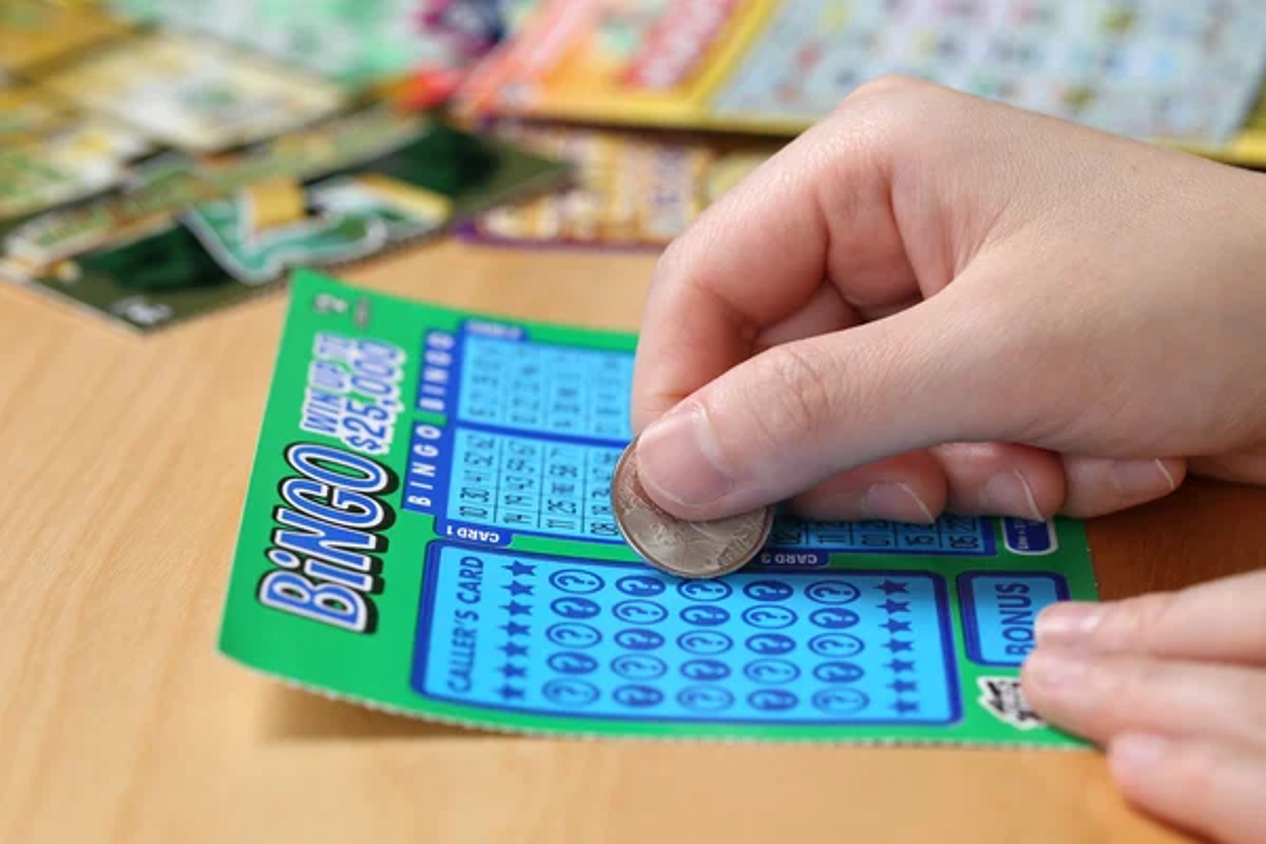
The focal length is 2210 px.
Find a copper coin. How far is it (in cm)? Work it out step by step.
Location: (680, 532)
Edge pixels: (612, 501), (752, 558)
Apparent size = sqrt((752 - 612)^2 + (558 - 501)^2) = 151 px
Real size: about 2.3 cm
Distance = focal length * real size / apparent size = 2210 * 2.3 / 151 = 33.7 cm
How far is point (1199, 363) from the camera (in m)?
0.331
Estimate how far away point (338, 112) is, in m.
0.492
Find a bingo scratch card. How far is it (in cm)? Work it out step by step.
Location: (543, 577)
Edge pixels: (258, 469), (1075, 741)
Apparent size = sqrt((1075 - 258)^2 + (741 - 469)^2) = 861 px
Real size: about 13.1 cm
Distance = focal length * real size / apparent size = 2210 * 13.1 / 861 = 33.6 cm
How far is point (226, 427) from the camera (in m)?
0.381
